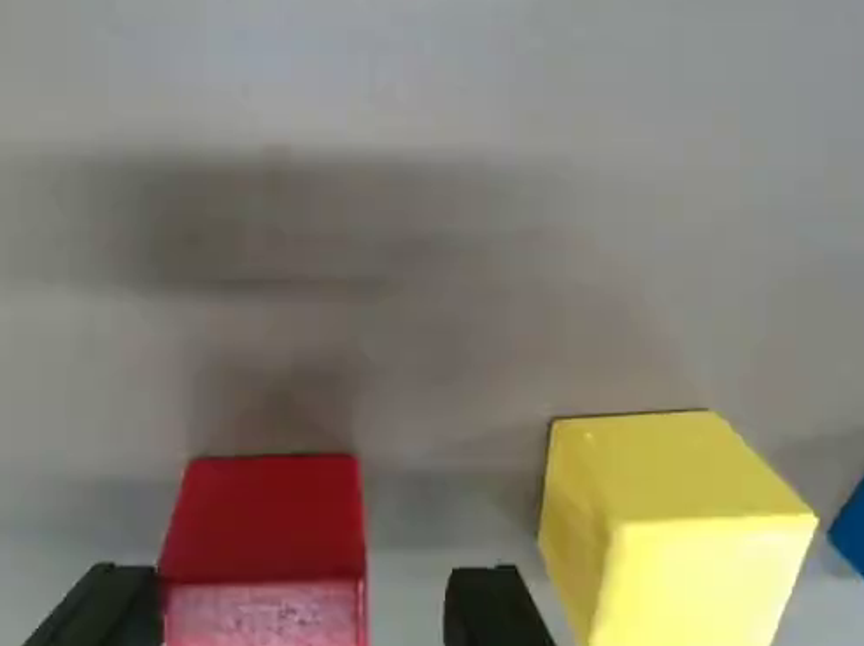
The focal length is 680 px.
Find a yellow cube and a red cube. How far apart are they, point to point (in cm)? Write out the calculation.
Yellow cube: at (672, 538), depth ≈ 15.3 cm
Red cube: at (263, 562), depth ≈ 15.2 cm
Offset across the image ≈ 9.3 cm
Depth offset = 15.3 - 15.2 = 0.1 cm
Distance = √(offset across the image² + depth offset²) = √(9.3² + 0.1²) = 9.3 cm
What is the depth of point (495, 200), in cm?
16.5
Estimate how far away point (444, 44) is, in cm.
14.9
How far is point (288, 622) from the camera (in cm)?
15.1
